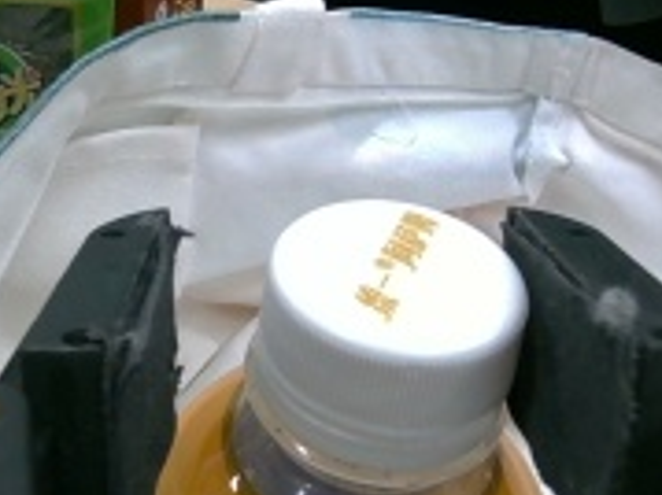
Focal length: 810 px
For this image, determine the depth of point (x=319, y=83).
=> roughly 255 millimetres
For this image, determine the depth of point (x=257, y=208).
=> roughly 265 millimetres
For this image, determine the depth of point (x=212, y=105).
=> roughly 239 millimetres
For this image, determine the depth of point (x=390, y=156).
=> roughly 276 millimetres
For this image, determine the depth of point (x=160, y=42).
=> roughly 204 millimetres
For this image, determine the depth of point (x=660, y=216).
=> roughly 296 millimetres
